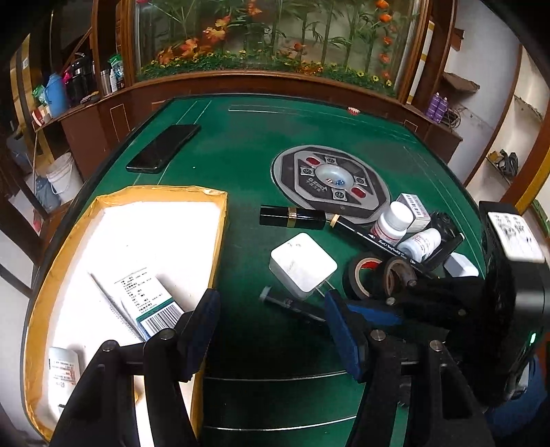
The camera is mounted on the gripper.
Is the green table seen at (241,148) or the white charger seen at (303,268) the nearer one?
white charger

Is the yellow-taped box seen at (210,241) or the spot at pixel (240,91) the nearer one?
yellow-taped box seen at (210,241)

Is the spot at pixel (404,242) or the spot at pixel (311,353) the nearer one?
spot at pixel (311,353)

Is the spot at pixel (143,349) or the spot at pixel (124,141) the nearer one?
spot at pixel (143,349)

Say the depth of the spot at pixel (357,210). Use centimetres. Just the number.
26.1

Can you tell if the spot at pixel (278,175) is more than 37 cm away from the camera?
no

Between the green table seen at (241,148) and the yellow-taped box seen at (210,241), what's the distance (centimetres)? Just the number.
19.8

